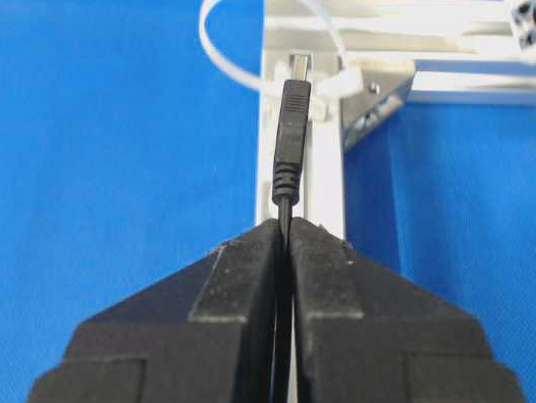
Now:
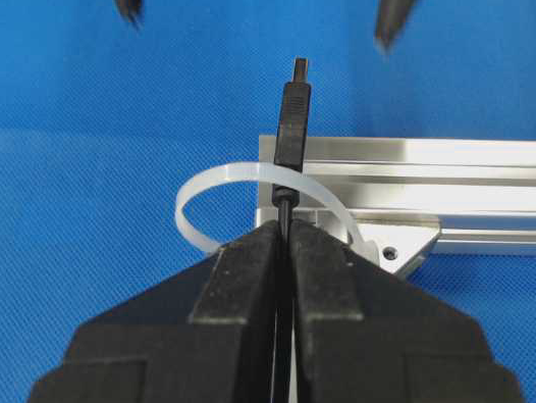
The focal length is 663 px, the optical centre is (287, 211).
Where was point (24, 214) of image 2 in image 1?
[66, 69]
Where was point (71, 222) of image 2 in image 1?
[105, 75]
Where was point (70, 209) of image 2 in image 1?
[104, 65]
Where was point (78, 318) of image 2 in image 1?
[114, 148]
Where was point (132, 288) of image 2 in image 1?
[158, 125]
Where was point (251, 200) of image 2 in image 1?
[257, 60]
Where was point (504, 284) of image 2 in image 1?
[469, 126]
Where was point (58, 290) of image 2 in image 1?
[96, 126]
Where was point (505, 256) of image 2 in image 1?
[471, 106]
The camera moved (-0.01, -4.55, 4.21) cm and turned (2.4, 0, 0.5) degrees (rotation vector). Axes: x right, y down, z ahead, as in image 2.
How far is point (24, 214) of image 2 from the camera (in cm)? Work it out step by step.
Match in image 1: (66, 69)
Lens distortion: small
Without the rotation = (66, 69) rotated by (-2.4, 0, -0.5) degrees = (67, 100)
Parallax in y = 100 - 214 = -114 px
Pixels from centre = 100 - 211 = -111 px
Depth = (focal length × move down - pixels from centre × move ahead) / parallax = (663 × (-4.55) - (-111) × 4.21) / (-114) = (-3016.65 - (-467.31)) / (-114) = -2549.34 / (-114) = 22.4 cm
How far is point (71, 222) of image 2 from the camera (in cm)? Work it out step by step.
Match in image 1: (105, 75)
Lens distortion: small
Without the rotation = (105, 75) rotated by (-2.4, 0, -0.5) degrees = (105, 105)
Parallax in y = 105 - 222 = -117 px
Pixels from centre = 105 - 211 = -106 px
Depth = (focal length × move down - pixels from centre × move ahead) / parallax = (663 × (-4.55) - (-106) × 4.21) / (-117) = (-3016.65 - (-446.26)) / (-117) = -2570.39 / (-117) = 22.0 cm
